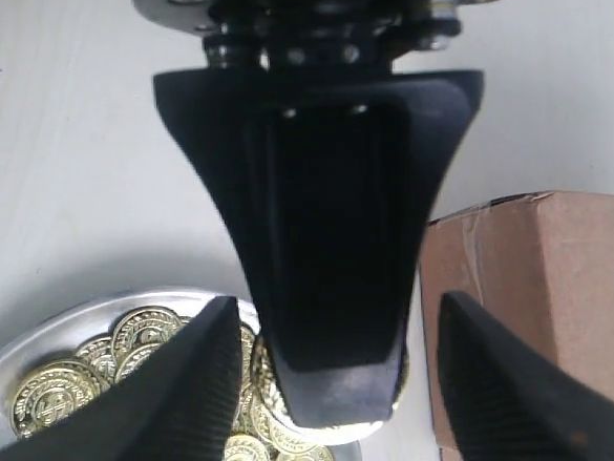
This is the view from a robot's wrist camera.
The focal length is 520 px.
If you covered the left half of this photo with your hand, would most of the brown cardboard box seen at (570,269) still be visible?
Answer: yes
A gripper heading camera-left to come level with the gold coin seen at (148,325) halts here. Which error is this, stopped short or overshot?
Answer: stopped short
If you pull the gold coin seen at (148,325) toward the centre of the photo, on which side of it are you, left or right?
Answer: right
